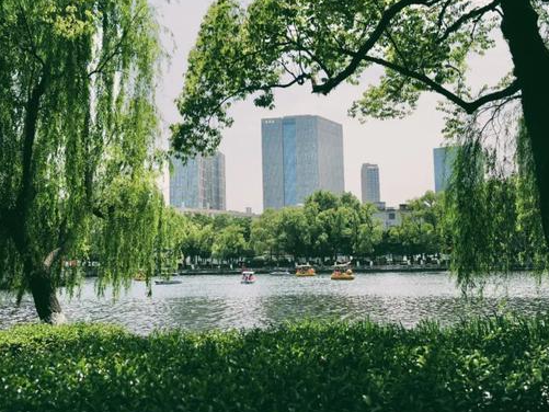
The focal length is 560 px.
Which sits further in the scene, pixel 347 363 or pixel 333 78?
pixel 333 78

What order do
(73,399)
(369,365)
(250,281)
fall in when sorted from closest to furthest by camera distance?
(73,399) → (369,365) → (250,281)

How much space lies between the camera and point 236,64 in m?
11.1

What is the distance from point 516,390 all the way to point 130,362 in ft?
12.6

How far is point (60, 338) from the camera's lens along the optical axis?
10338 mm

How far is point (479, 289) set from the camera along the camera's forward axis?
12.3 m

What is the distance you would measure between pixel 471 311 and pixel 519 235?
18288 mm

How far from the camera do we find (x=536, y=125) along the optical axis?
8203 mm

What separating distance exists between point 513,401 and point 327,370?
178cm

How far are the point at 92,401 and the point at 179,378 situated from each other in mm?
878

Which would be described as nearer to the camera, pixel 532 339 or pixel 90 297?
pixel 532 339

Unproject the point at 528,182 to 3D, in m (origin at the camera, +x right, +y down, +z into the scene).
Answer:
(5.27, -0.49, 11.84)

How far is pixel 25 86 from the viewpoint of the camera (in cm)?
1259

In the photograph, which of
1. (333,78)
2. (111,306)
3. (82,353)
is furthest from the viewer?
(111,306)

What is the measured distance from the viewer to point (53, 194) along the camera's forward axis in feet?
45.7

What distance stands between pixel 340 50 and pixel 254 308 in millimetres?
29930

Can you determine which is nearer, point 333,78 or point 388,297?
point 333,78

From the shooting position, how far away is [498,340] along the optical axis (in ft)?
24.7

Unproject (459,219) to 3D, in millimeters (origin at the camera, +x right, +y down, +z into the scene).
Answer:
(3972, 294, 12226)

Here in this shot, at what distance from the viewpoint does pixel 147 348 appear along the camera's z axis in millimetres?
7925

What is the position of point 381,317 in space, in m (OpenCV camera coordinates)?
(5.86, 6.08, 31.00)

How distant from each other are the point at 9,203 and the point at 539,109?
1078 cm

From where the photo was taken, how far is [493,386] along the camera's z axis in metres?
5.03
